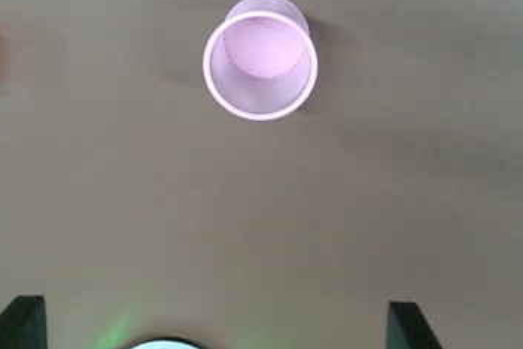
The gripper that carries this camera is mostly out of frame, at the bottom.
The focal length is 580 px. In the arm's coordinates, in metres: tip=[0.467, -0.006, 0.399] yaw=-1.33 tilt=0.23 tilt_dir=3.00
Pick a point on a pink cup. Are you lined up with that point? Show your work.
Pink cup: at (260, 63)
Where the gripper would land: (278, 58)
Error right in the picture ~ -0.017 m
Error up in the picture ~ -0.005 m
Picture right, in the arm's axes = (cos(yaw), sin(yaw)) = (cos(-1.33), sin(-1.33)) = (0.238, -0.971)
Picture up, in the arm's axes = (-sin(yaw), cos(yaw)) = (0.971, 0.238)
Move = error right * picture right + error up * picture up = -0.017 * (0.238, -0.971) + (-0.005) * (0.971, 0.238) = (-0.009, 0.015) m
New position = tip + move = (0.467, -0.006) + (-0.009, 0.015) = (0.458, 0.009) m
Length of the move = sqrt((-0.009)**2 + 0.015**2) = 0.017 m
Lined up (within 0.02 m)? 0.017 < 0.02, so yes
